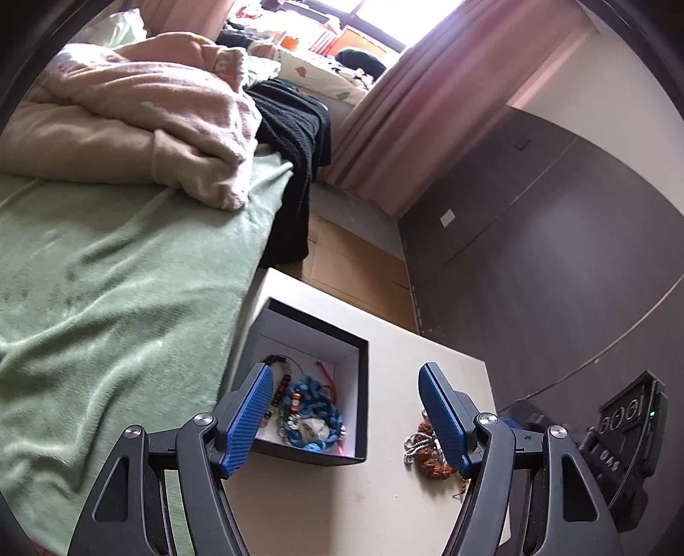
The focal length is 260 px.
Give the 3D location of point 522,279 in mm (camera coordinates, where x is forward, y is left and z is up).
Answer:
(784, -638, 62)

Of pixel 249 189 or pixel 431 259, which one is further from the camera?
pixel 431 259

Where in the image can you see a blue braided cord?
[316, 406]

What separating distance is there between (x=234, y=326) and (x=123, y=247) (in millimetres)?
155

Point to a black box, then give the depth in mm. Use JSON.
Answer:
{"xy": [361, 385], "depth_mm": 220}

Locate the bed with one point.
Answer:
(107, 300)

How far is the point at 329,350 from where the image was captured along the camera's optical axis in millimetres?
258

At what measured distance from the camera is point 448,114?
3.717 ft

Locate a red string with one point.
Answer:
(325, 370)

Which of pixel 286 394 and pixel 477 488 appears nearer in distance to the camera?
pixel 477 488

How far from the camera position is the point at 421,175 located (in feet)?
4.724

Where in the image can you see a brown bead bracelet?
[432, 464]

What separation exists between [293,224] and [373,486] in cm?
68.3

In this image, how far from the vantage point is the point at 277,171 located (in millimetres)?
458

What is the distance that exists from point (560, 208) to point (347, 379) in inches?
39.68

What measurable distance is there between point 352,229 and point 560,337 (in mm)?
1124

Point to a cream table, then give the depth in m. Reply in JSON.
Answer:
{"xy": [364, 492], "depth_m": 0.205}

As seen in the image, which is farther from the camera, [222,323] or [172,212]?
[172,212]

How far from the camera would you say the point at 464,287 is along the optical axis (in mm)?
1034

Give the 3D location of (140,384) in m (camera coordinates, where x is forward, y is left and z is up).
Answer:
(0.156, 0.164, -0.070)

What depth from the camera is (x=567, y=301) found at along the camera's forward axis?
59.7 cm

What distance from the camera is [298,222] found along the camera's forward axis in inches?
29.94

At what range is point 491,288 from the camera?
902mm
